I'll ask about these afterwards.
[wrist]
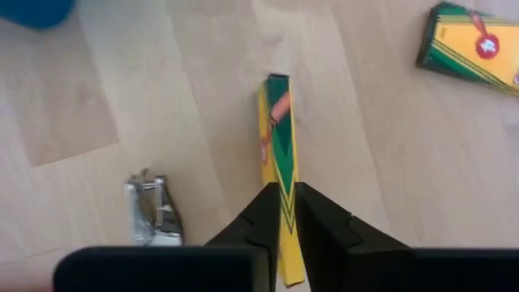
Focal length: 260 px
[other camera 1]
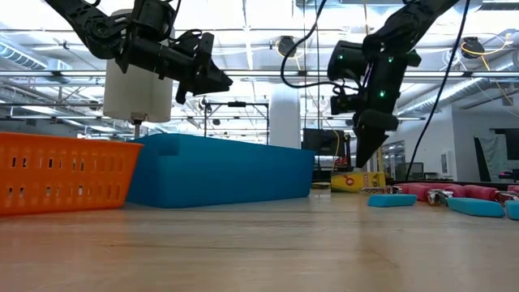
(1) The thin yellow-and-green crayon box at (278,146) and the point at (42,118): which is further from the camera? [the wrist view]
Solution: point at (42,118)
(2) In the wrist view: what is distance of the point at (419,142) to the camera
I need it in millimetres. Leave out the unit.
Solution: 170
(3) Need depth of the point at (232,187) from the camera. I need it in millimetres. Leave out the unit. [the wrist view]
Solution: 157
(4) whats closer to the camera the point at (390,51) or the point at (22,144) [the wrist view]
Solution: point at (22,144)
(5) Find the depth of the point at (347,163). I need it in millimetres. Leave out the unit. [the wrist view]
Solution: 165
